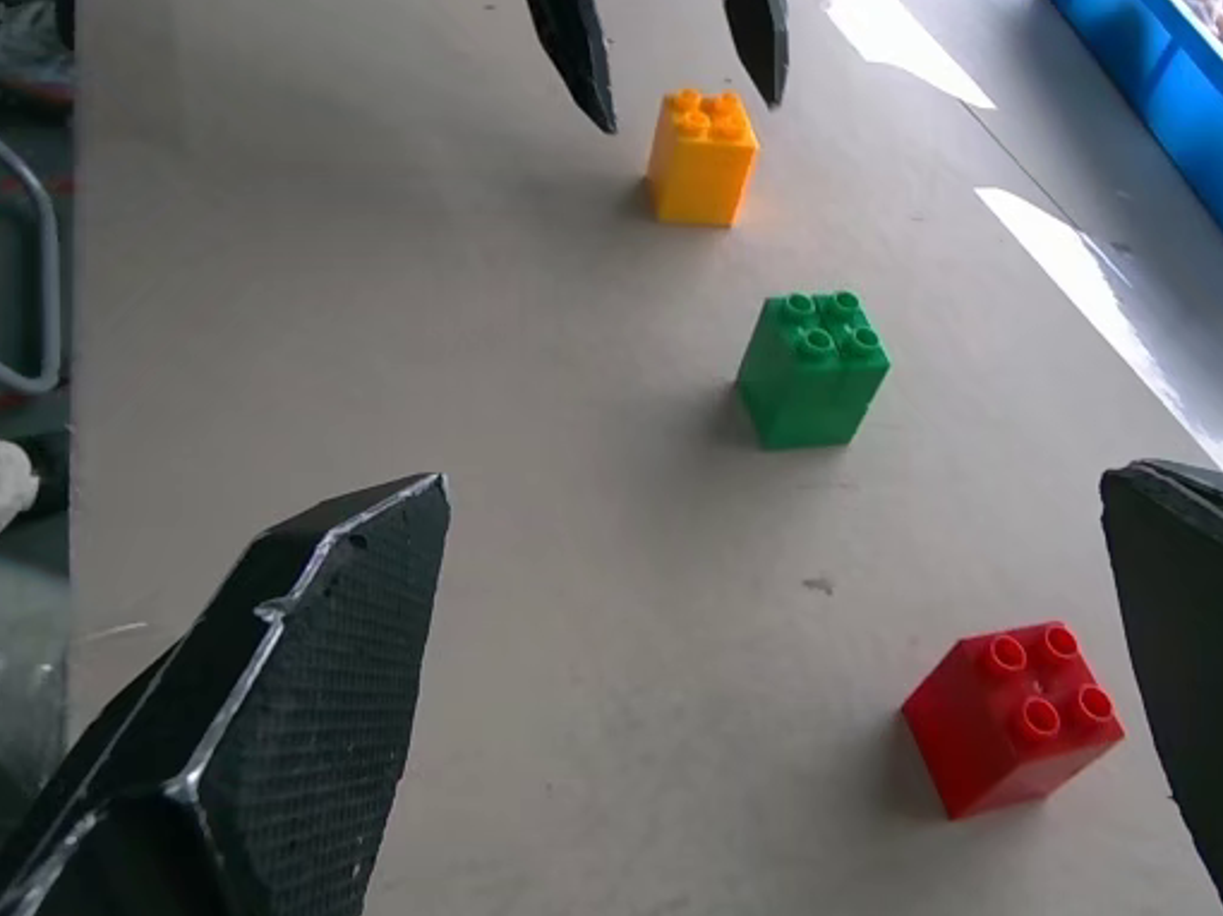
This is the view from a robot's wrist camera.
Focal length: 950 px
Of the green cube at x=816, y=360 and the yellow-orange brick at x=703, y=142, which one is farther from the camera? The yellow-orange brick.
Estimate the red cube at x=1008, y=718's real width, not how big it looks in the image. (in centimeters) Roughly 4.6cm.
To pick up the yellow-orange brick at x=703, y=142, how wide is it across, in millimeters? Roughly 38mm.
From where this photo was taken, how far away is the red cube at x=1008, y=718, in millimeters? Roughly 203mm.
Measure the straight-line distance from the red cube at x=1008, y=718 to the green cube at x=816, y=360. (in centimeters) Roughly 10.5cm.
